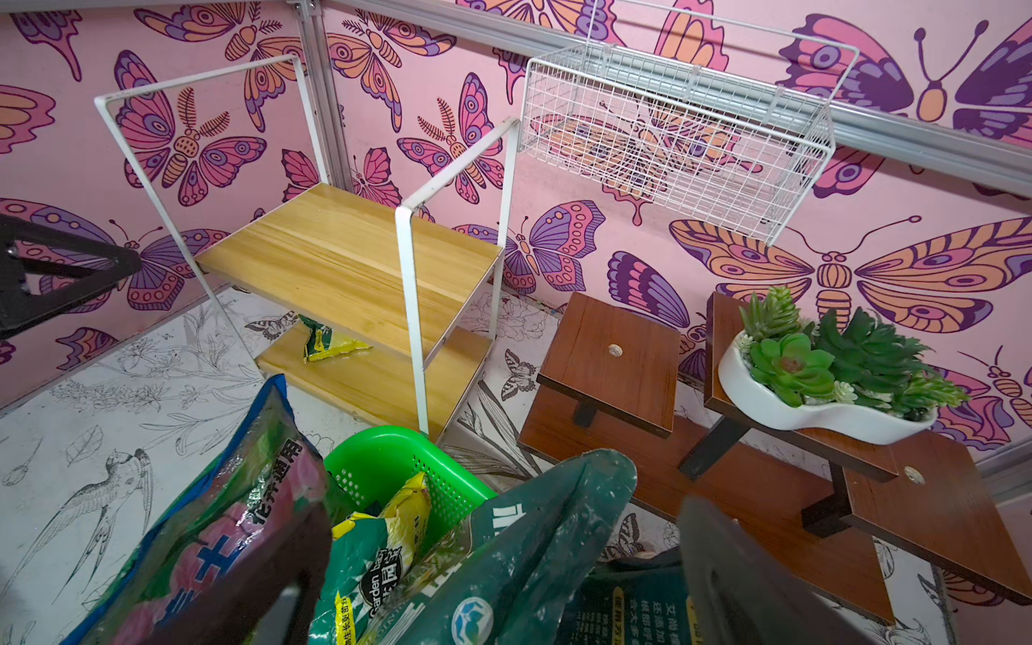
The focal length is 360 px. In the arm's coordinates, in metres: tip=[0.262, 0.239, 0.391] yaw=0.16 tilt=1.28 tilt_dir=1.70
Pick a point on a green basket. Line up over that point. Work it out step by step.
Green basket: pixel (378, 458)
Spot straight below the gripper: (483, 610)
Offset right in the picture ≈ -0.116 m
Offset up in the picture ≈ 0.162 m
Picture right, in the arm's axes = (cos(yaw), sin(yaw)) = (cos(0.16), sin(0.16)) = (0.987, 0.159)
Picture up, in the arm's axes = (-sin(yaw), cos(yaw)) = (-0.159, 0.987)
Move = offset right · picture right + offset up · picture up = -0.116 · (0.987, 0.159) + 0.162 · (-0.159, 0.987) = (-0.140, 0.141) m
Goal = tip + move = (0.262, 0.239) + (-0.140, 0.141) = (0.122, 0.380) m
Length of the move = √((-0.140)² + 0.141²) = 0.199 m
Lined up already (within 0.02 m)? 0.199 ≥ 0.02, so no
